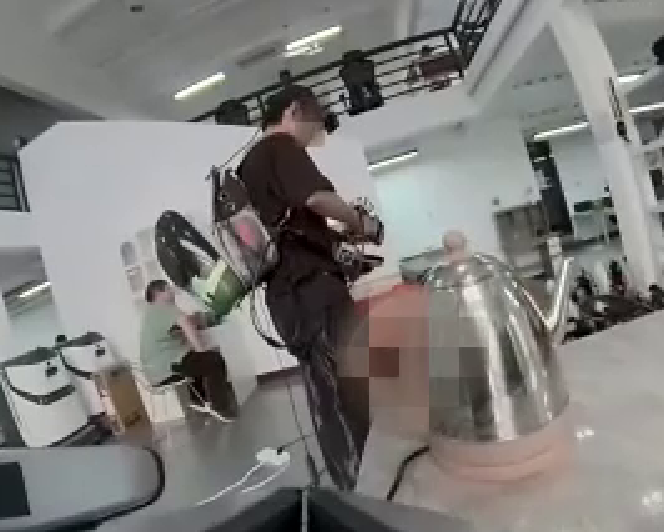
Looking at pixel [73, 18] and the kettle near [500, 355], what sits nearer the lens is the kettle near [500, 355].
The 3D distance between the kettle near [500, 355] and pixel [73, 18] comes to seven hundred eleven centimetres.
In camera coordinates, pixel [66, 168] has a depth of three hundred sixty-two centimetres.
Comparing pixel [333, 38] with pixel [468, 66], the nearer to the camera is pixel [468, 66].
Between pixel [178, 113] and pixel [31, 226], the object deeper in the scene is pixel [178, 113].
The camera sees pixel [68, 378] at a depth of two hundred ninety-three centimetres.
